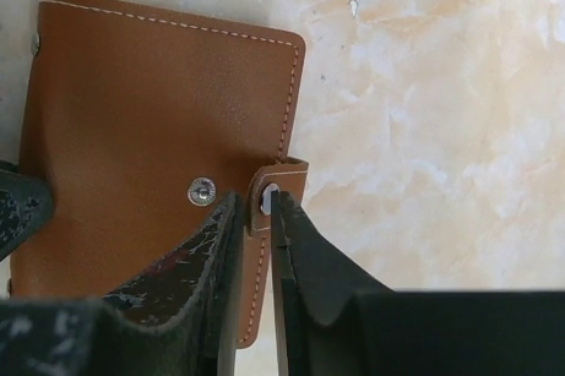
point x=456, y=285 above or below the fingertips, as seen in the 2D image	Below.
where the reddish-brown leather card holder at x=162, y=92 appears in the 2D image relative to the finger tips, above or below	Above.
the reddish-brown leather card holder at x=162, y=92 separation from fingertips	44 millimetres.
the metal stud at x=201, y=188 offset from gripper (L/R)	Left 19 millimetres.
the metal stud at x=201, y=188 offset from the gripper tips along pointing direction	14 millimetres.
